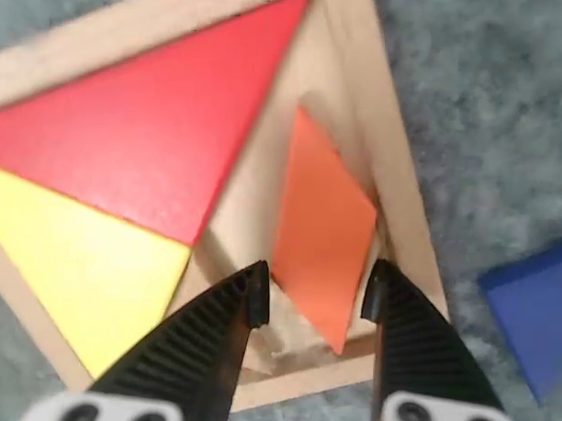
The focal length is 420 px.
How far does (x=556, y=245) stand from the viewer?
0.371 feet

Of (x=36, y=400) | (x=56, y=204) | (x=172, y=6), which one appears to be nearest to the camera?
(x=172, y=6)

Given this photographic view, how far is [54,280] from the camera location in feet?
0.421

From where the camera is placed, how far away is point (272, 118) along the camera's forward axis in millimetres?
110

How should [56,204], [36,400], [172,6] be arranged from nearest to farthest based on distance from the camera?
1. [172,6]
2. [56,204]
3. [36,400]

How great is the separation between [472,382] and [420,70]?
6.7cm

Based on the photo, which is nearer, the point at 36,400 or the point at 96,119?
the point at 96,119

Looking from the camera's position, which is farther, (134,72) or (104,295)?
(104,295)

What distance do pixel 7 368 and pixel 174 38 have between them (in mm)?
137

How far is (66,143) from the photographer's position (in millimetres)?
111

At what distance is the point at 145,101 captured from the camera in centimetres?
10.5

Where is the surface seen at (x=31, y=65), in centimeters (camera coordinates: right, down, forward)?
(-6.0, -3.5, 10.1)

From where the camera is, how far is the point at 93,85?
0.342 feet

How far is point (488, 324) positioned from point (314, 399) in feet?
0.202

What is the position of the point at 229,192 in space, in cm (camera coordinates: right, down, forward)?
(-1.5, -0.5, 11.9)

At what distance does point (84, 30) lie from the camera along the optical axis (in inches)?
3.80

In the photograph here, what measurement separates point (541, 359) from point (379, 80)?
3.72 inches

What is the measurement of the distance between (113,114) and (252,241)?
5.2 centimetres

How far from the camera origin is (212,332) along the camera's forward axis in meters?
0.096

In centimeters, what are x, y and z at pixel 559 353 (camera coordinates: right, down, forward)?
(8.1, 4.2, 12.2)

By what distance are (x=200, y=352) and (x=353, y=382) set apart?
0.072 m

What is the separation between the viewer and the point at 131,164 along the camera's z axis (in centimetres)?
11.2

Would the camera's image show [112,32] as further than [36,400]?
No
